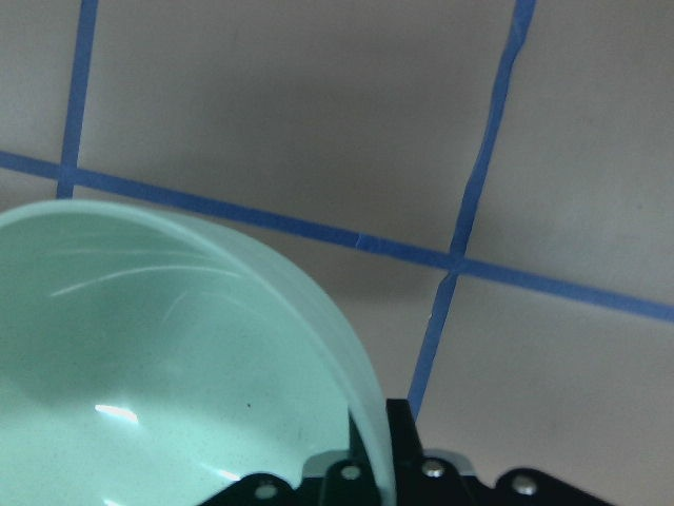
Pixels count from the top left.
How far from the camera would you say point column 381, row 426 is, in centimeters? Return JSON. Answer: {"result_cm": 14.1}
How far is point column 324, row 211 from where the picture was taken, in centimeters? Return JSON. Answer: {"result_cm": 29.1}
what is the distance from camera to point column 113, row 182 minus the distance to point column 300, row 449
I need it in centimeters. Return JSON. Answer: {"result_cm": 10.1}
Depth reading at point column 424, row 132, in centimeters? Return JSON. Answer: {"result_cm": 28.2}
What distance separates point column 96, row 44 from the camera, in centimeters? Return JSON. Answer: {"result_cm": 27.9}
